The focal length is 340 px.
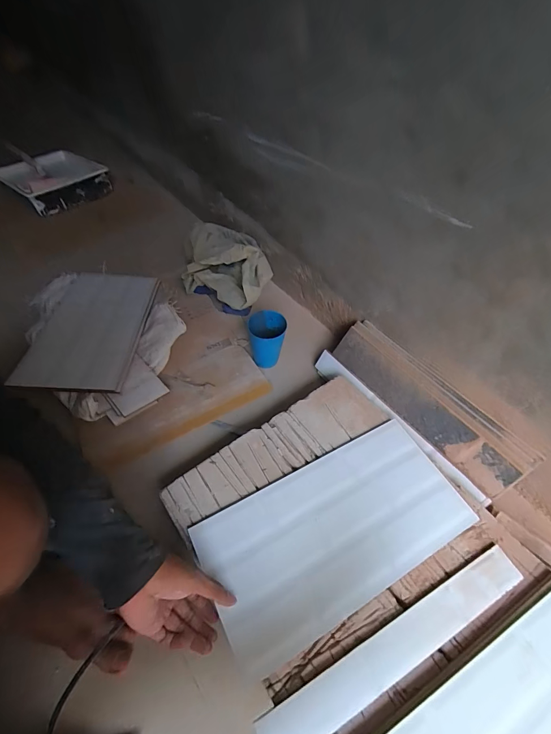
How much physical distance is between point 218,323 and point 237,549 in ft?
1.69

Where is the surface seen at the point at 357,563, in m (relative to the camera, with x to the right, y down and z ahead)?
(0.115, 0.278, 0.485)

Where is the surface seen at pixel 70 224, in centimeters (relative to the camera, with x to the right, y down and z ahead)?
(-64.2, -44.8, 107.7)

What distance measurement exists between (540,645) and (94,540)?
1.799 feet

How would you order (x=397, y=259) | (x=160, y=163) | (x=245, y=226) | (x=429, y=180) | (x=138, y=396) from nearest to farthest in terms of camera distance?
(x=429, y=180) < (x=397, y=259) < (x=138, y=396) < (x=245, y=226) < (x=160, y=163)

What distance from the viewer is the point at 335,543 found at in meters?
0.50

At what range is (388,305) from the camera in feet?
2.22

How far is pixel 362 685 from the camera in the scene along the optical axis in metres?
0.41

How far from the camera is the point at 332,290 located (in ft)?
2.58

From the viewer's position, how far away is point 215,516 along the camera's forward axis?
514 millimetres

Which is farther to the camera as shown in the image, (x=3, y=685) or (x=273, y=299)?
(x=273, y=299)

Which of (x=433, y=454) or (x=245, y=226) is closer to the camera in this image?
(x=433, y=454)

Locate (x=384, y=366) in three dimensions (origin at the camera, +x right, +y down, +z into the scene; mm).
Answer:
(217, -1, 681)

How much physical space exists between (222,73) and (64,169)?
71.4 centimetres

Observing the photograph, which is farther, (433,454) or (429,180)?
(433,454)

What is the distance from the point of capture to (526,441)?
56.4 centimetres

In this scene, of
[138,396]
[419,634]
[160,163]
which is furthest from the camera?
[160,163]

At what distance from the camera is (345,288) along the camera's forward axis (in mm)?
749

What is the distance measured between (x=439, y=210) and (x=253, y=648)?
64.3 centimetres

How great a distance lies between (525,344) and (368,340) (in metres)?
0.27

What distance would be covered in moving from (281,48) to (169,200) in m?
0.72

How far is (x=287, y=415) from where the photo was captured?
0.63 m

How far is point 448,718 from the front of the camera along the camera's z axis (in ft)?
1.25
